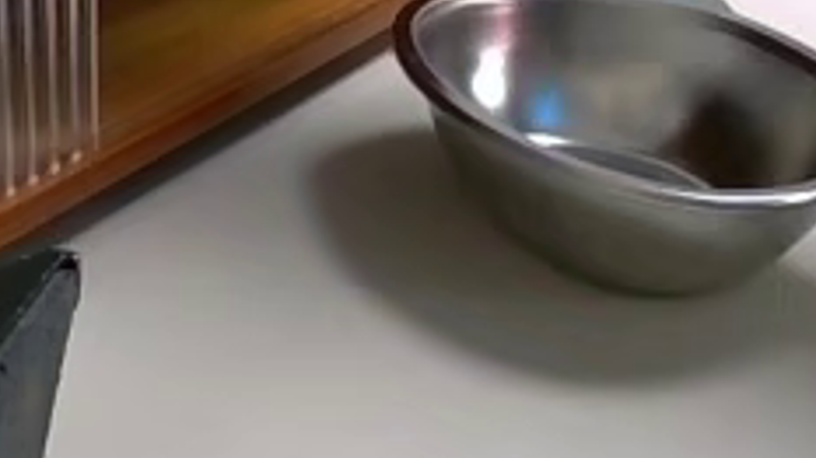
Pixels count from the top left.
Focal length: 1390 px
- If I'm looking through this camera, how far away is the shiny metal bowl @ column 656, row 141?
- Close to 41.5 centimeters.
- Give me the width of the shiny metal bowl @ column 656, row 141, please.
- roughly 12.4 centimeters
